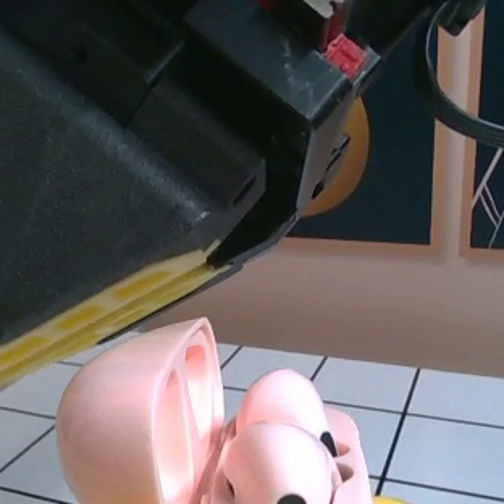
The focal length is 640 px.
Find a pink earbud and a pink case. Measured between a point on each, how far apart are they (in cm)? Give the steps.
Pink earbud: at (280, 474), depth: about 6.9 cm
Pink case: at (155, 459), depth: about 6.6 cm
Gap across the image: about 1.3 cm
Depth gap = 6.9 - 6.6 = 0.3 cm
Straight-line distance = sqrt(gap across the image^2 + depth gap^2) = sqrt(1.3^2 + 0.3^2) = 1.3 cm
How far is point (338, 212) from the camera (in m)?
0.718
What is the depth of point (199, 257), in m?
0.108
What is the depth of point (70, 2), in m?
0.098
